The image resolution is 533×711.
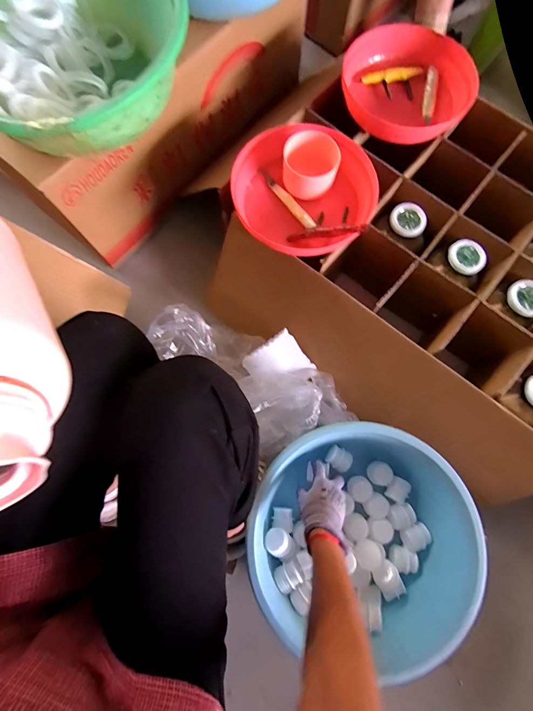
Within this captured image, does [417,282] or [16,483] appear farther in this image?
[417,282]

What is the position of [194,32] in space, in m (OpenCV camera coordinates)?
(-0.126, -0.567, 0.594)

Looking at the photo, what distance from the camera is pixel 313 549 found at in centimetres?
45.8

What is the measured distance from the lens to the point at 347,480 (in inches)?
26.82

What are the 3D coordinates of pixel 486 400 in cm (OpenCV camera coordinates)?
(34.8, 7.1, 53.5)

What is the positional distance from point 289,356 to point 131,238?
1.475 ft

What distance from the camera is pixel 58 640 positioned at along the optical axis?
307mm

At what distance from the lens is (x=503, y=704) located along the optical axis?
80.7 cm

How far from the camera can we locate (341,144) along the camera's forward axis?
57.1 cm

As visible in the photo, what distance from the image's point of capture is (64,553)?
0.322m

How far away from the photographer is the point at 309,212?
60.0 cm

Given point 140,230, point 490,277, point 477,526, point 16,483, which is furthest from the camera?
point 140,230

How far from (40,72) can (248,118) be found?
1.453ft

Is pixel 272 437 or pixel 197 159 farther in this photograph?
pixel 197 159

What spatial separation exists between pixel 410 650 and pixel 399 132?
891 millimetres

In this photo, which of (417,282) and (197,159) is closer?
(417,282)

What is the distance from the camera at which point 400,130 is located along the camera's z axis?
2.019 feet

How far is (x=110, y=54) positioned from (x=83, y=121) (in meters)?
0.271

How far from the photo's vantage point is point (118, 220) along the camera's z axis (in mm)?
681

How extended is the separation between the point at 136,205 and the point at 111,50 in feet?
0.793

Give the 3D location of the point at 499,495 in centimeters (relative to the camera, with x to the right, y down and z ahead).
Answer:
(41.9, 25.1, 60.7)

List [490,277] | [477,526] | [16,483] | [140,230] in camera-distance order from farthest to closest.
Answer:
[140,230] > [490,277] > [477,526] > [16,483]

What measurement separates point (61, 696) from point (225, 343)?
20.41 inches
